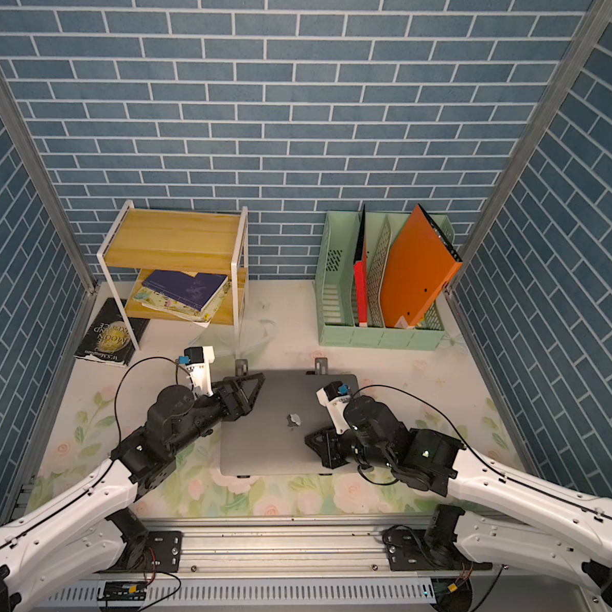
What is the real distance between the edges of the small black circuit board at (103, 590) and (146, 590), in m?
0.084
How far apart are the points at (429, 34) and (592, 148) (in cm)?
39.2
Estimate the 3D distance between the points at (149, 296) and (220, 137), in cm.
42.5
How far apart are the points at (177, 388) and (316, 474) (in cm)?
43.4
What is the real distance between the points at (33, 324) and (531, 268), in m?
1.243
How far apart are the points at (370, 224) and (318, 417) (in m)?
0.546
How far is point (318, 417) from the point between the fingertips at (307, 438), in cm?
9.3
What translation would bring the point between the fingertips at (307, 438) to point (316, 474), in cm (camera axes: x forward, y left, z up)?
7.5, -3.1, -10.5
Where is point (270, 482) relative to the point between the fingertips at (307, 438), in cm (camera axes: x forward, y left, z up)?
6.8, 7.2, -12.0
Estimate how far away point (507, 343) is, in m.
1.009
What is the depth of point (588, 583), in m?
0.476
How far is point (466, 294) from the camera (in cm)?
120.6
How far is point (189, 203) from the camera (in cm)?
104.6
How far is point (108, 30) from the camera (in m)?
0.744
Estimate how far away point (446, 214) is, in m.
1.052
